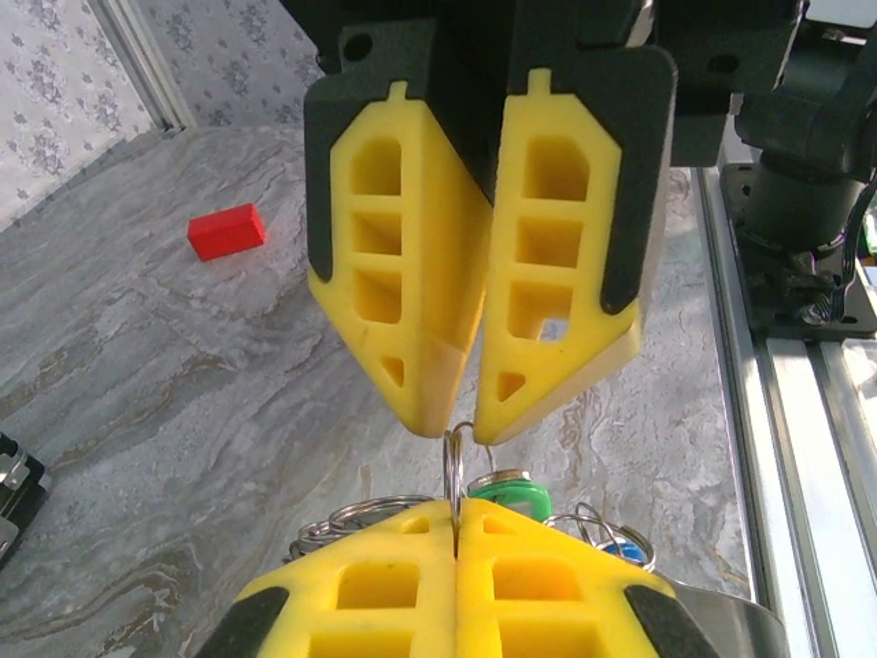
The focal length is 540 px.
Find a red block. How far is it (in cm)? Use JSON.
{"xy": [221, 233], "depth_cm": 48.0}
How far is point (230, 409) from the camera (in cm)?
36.1
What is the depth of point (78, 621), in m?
0.275
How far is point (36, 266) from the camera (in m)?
0.531
